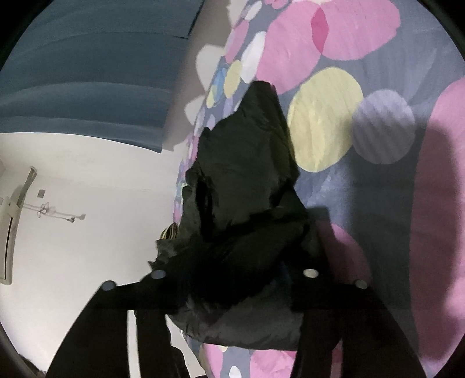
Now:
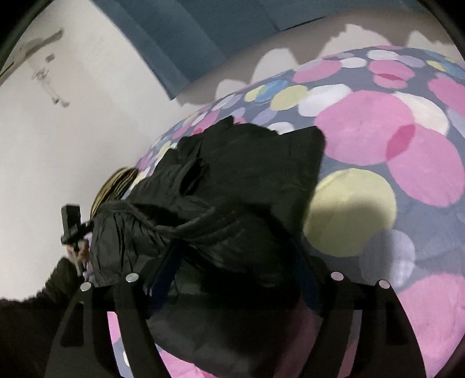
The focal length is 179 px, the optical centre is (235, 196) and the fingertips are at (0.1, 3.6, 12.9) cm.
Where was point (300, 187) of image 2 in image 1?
[266, 133]
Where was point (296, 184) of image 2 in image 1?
[263, 134]
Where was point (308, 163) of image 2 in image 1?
[262, 111]
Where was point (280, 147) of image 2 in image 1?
[239, 119]
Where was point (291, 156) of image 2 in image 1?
[247, 117]
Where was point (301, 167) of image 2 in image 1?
[258, 119]
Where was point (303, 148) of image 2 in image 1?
[252, 104]
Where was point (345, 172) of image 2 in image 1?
[299, 92]
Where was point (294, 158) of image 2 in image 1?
[250, 117]
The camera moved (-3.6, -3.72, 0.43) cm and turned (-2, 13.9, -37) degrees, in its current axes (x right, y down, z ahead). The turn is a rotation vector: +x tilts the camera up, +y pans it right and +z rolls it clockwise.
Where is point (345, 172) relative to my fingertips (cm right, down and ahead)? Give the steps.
In image 1: (299, 92)
Lens distortion: large, but it mostly cancels out here
Without the rotation = (299, 92) rotated by (2, -13.9, 37) degrees = (303, 136)
Shift in x = 303 - 345 = -42 px
Pixels from centre = 303 - 235 = 68 px
Depth = (focal length * move right - pixels from centre * move ahead) / shift = (179 * (-3.6) - 68 * 0.43) / (-42) = (-644.4 - 29.24) / (-42) = -673.64 / (-42) = 16.0 cm
Right of the camera ~ 11.6 cm
Down from the camera ~ -2.6 cm
Offset = (right, down, depth) - fingertips = (11.6, -2.6, 16.0) - (0.1, 3.6, 12.9) = (11.5, -6.2, 3.1) cm
Between the fingers? no
